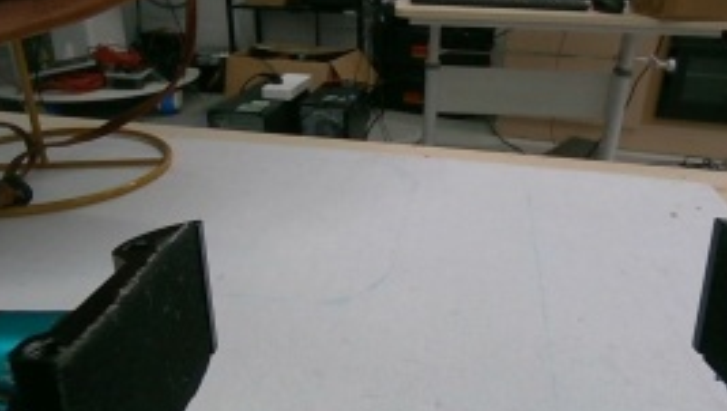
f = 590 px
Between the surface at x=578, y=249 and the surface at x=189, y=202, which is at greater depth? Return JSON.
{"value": "surface at x=189, y=202"}
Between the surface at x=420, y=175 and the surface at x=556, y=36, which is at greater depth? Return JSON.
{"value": "surface at x=556, y=36"}
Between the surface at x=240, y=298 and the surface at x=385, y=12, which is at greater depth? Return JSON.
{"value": "surface at x=385, y=12"}
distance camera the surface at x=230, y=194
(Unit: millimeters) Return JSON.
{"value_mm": 370}
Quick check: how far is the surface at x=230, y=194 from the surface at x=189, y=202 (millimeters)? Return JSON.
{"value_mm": 25}
